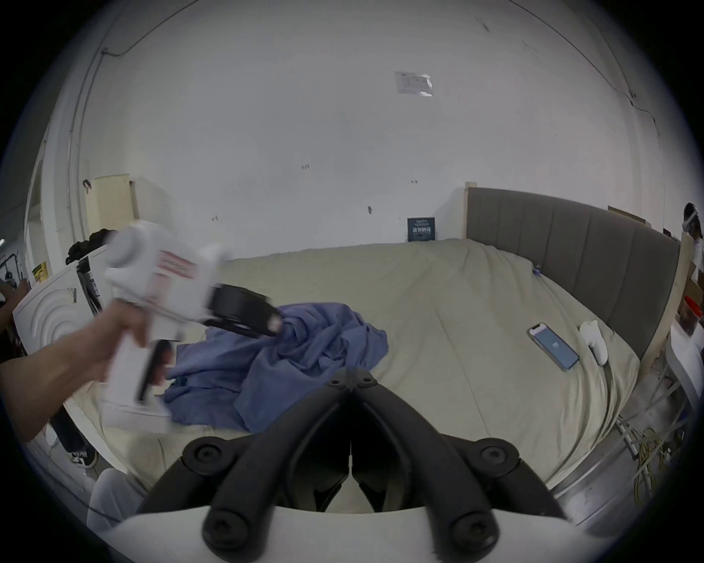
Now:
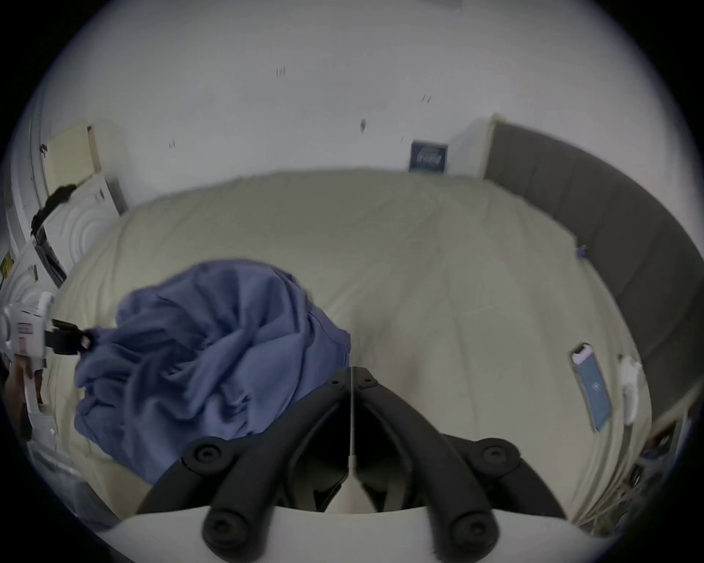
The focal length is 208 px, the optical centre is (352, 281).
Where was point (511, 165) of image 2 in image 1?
[482, 221]
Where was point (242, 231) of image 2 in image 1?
[304, 287]
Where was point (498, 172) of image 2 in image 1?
[474, 231]
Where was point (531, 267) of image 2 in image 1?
[493, 286]
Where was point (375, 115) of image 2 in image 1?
[378, 201]
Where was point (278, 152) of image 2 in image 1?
[308, 233]
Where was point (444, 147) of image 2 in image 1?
[432, 219]
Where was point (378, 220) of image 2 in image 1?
[392, 277]
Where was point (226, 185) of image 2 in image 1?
[270, 258]
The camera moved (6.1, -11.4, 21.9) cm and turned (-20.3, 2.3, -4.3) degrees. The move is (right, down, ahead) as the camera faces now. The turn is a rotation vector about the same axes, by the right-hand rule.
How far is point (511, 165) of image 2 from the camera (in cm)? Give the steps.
Same point in image 1: (482, 221)
Lens distortion: too large to triangulate
Estimated depth ≈ 55.3 cm
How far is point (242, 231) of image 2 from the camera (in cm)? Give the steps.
Same point in image 1: (304, 287)
Lens distortion: too large to triangulate
Estimated depth ≈ 39.3 cm
